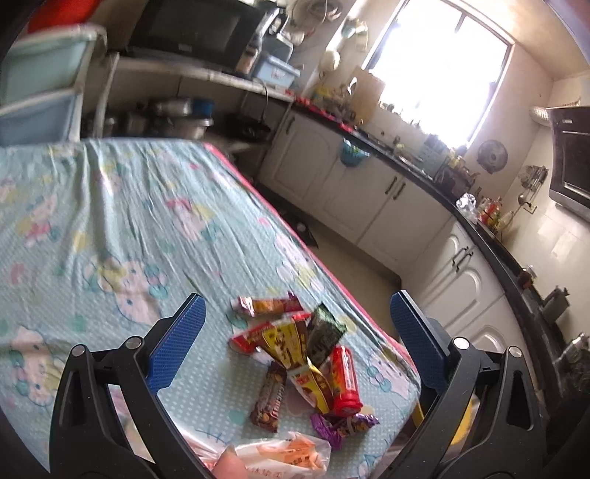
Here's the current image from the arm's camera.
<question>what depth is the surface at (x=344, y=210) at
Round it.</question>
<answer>Roughly 150 centimeters from the viewpoint.</answer>
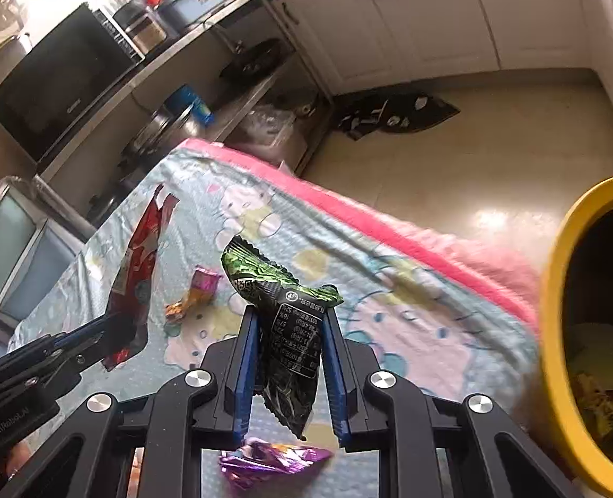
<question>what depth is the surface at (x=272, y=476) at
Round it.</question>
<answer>Roughly 18 centimeters from the viewpoint.</answer>
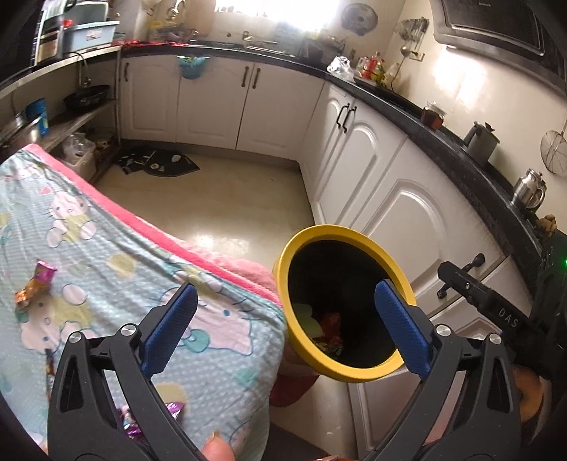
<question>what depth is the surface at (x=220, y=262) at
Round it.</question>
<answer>Roughly 25 centimeters from the viewpoint.</answer>
